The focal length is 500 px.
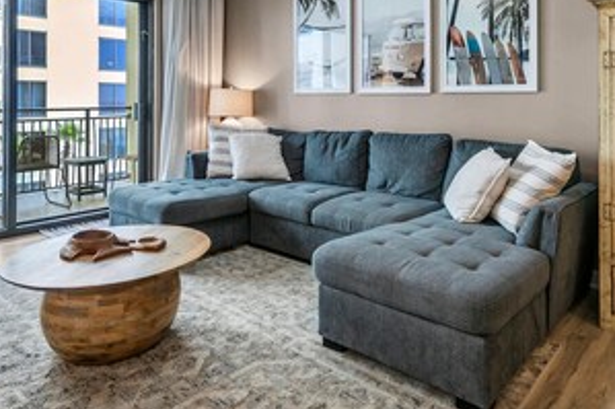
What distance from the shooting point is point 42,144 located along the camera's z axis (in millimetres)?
5247

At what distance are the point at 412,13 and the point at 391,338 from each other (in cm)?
256

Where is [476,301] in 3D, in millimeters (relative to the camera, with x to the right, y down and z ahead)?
(602, 324, 1796)

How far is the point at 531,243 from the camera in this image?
2244 mm

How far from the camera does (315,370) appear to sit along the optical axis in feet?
7.17

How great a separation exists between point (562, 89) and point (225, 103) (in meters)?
2.98

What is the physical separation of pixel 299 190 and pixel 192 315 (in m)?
1.31

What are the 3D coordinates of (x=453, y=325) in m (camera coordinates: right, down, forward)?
(0.54, 0.42, 1.86)

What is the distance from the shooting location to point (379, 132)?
13.1 feet

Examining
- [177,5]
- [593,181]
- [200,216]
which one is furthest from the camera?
[177,5]

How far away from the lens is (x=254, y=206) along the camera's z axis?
3.73 m

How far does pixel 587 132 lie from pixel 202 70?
362 cm

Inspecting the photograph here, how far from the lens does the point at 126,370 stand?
7.28 ft

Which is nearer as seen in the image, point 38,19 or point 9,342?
point 9,342

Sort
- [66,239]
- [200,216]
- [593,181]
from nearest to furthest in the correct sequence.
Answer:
[66,239]
[593,181]
[200,216]

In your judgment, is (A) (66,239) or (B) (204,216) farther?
(B) (204,216)

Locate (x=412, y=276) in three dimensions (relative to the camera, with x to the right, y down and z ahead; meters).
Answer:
(0.42, 0.26, 1.98)

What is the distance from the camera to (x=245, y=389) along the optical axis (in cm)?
207

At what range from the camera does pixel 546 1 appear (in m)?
2.92

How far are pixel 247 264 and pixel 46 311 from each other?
57.0 inches

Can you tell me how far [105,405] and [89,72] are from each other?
4.64 metres

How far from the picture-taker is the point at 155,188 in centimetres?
383

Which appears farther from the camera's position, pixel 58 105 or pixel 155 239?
pixel 58 105
